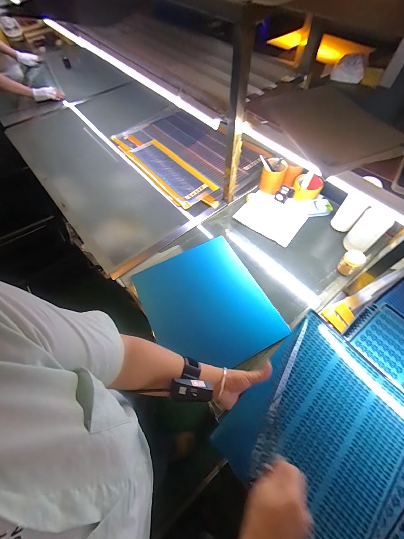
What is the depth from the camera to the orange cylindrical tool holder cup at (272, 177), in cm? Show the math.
Opposite edges: (278, 158), (266, 193)
Real span across the view: about 14.1 cm
Span in pixels = sqrt((278 - 266)^2 + (193 - 158)^2) = 37 px
Focal length: about 230 px
Distance from the camera = focal length * real span / span in pixels = 230 * 14.1 / 37 = 87.6 cm
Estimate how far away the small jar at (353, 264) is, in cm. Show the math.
Opposite edges: (337, 271), (363, 253)
Real span across the view: about 9.4 cm
Span in pixels = sqrt((363 - 337)^2 + (271 - 253)^2) = 32 px
Distance from the camera = focal length * real span / span in pixels = 230 * 9.4 / 32 = 67.6 cm
